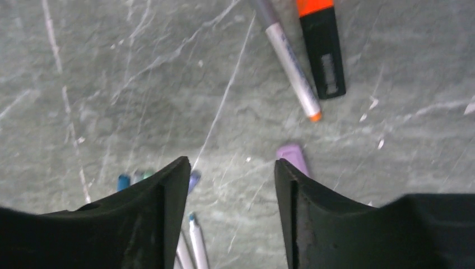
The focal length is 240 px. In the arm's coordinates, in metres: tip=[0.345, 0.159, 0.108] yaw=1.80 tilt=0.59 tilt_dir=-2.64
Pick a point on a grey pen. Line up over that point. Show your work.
Grey pen: pixel (287, 56)
Where the gripper would land: (254, 122)
Gap right in the picture ≈ 0.029 m
Gap up in the picture ≈ 0.064 m
Picture right, in the arm's axes = (cos(yaw), sin(yaw)) = (cos(1.80), sin(1.80)) = (-0.227, 0.974)
Picture up, in the arm's axes = (-sin(yaw), cos(yaw)) = (-0.974, -0.227)
Move = gap right * picture right + gap up * picture up = 0.029 * (-0.227, 0.974) + 0.064 * (-0.974, -0.227) = (-0.069, 0.014) m
Goal = tip + move = (0.345, 0.159) + (-0.069, 0.014) = (0.276, 0.173) m
Distance to move = sqrt((-0.069)^2 + 0.014^2) = 0.070 m
Lined up to begin with (within 0.02 m)? 0.070 >= 0.02, so no
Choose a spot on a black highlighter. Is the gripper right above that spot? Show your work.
Black highlighter: pixel (325, 56)
Where the gripper would land: (254, 122)
Gap right in the picture ≈ 0.060 m
Gap up in the picture ≈ 0.063 m
Picture right, in the arm's axes = (cos(yaw), sin(yaw)) = (cos(1.80), sin(1.80)) = (-0.227, 0.974)
Picture up, in the arm's axes = (-sin(yaw), cos(yaw)) = (-0.974, -0.227)
Move = gap right * picture right + gap up * picture up = 0.060 * (-0.227, 0.974) + 0.063 * (-0.974, -0.227) = (-0.075, 0.044) m
Goal = tip + move = (0.345, 0.159) + (-0.075, 0.044) = (0.270, 0.203) m
Distance to move = sqrt((-0.075)^2 + 0.044^2) = 0.087 m
Lined up (within 0.02 m)? 0.087 >= 0.02, so no
